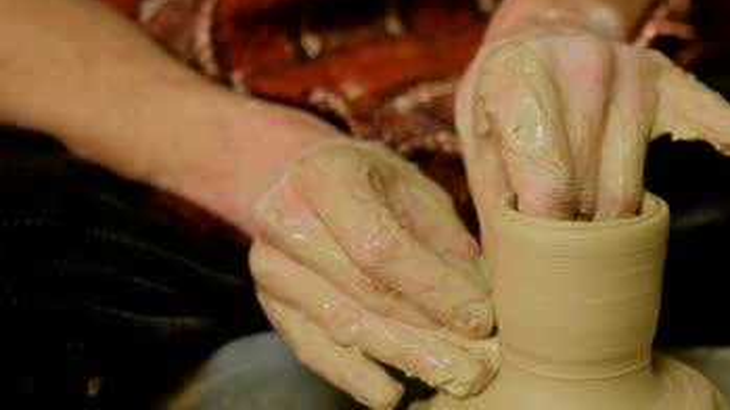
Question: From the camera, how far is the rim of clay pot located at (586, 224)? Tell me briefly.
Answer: 0.879 metres, roughly.

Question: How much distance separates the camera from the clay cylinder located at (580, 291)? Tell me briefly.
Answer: Somewhere near 0.886 metres.

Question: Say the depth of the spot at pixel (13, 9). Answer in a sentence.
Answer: I'd say 1.171 metres.

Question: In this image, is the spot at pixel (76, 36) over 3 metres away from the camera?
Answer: no

